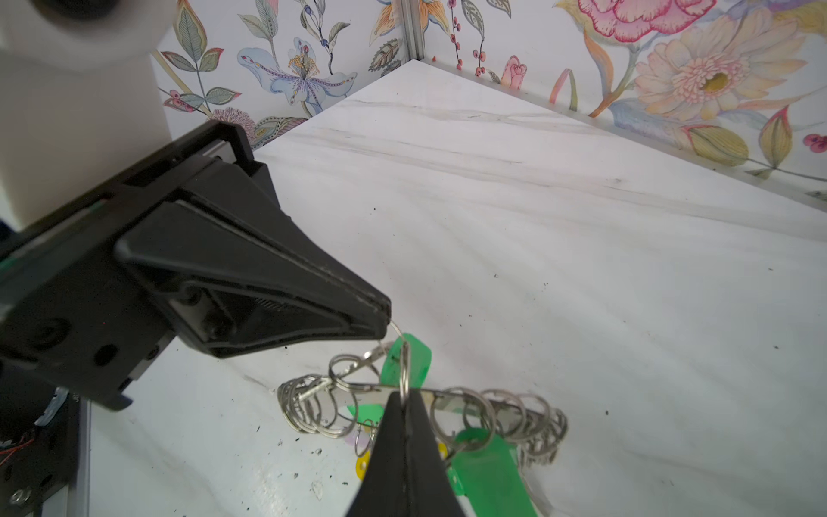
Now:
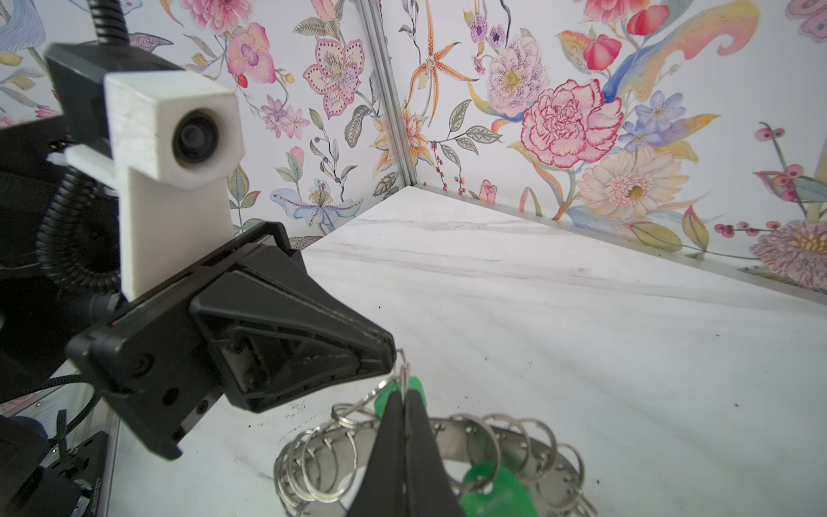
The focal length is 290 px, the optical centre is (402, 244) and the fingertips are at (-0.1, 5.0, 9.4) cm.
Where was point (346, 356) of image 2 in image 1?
[332, 318]
